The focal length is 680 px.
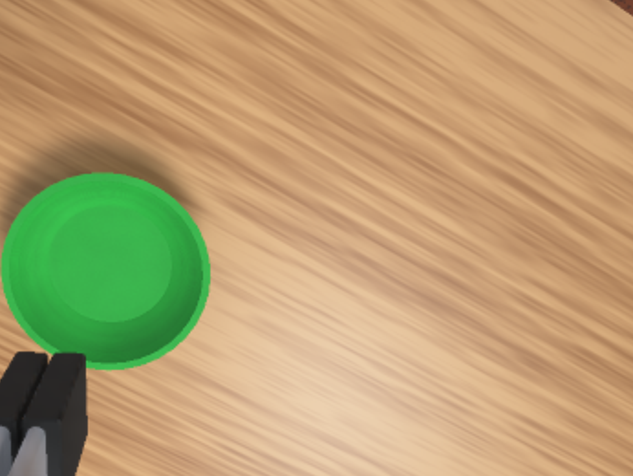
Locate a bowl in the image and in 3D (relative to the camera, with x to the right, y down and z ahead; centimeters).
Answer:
(107,270), at (-8.3, 1.3, 26.1)

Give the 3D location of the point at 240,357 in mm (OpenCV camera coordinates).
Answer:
(-33, 51, 286)

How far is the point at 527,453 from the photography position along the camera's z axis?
12.67 inches

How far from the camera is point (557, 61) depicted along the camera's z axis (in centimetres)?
27.3

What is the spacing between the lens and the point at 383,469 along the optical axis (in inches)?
12.31

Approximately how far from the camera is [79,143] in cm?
24.9

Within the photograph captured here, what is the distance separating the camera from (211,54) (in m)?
0.249

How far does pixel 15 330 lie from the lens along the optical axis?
26.5 centimetres

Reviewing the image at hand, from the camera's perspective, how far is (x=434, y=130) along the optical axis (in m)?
0.272

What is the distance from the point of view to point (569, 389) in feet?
1.036
